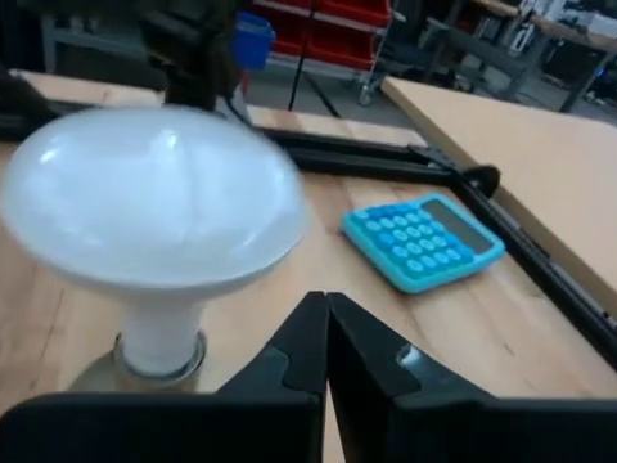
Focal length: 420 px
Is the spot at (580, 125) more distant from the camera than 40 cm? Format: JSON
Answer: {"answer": true}
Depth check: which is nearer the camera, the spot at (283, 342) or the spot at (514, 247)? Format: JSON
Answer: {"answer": "spot at (283, 342)"}
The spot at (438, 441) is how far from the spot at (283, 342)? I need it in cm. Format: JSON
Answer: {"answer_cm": 3.4}
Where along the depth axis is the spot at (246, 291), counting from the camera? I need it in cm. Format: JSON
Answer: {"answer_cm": 32.8}
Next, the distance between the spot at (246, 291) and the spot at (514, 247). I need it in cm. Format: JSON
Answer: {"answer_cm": 32.5}
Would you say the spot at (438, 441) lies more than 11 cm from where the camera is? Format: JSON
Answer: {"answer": false}
